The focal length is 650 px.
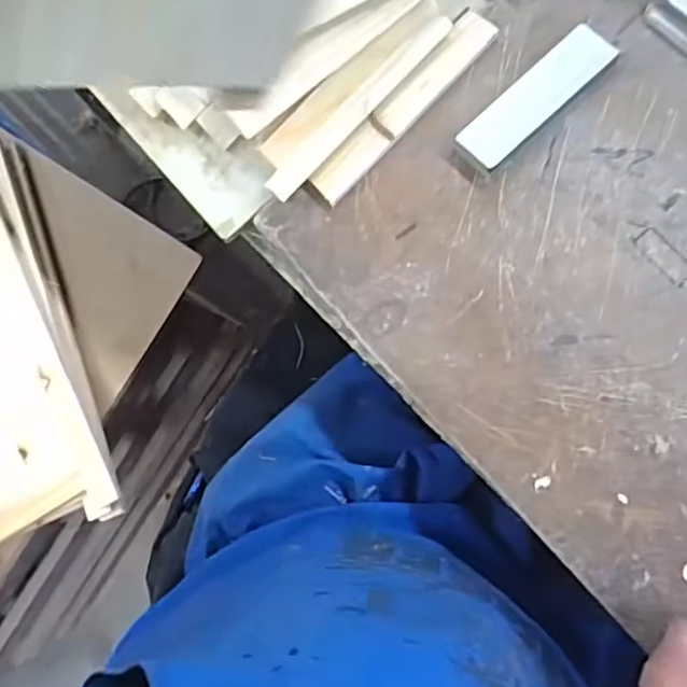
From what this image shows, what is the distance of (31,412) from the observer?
2.291 feet

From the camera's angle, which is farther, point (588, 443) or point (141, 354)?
point (141, 354)

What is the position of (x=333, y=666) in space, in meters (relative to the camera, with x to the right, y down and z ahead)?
(-0.004, 0.138, 0.277)

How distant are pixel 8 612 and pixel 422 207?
2.567 ft

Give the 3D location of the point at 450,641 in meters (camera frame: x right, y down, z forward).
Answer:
(0.051, 0.141, 0.306)

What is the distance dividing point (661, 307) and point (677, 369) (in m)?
0.039

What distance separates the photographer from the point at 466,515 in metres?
0.501

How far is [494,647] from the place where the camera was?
0.323 m

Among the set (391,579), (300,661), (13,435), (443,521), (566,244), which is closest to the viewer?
(300,661)

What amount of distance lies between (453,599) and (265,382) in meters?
0.256

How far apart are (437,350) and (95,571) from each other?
879mm

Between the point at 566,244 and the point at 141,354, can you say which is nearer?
the point at 566,244

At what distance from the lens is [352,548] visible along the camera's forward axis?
0.415m

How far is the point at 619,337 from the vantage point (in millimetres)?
401

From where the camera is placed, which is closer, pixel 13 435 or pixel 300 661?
pixel 300 661

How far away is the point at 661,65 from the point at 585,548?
1.018 feet

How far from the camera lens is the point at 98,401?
73.7cm

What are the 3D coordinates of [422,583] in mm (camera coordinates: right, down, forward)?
(46, 138, 372)

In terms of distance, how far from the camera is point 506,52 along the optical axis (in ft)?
1.412

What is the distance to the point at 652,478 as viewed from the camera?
38.8 cm

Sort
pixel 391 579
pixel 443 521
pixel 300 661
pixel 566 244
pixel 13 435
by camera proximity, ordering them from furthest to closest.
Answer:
pixel 13 435
pixel 443 521
pixel 566 244
pixel 391 579
pixel 300 661

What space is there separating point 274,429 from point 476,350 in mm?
184

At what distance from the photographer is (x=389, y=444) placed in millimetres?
502
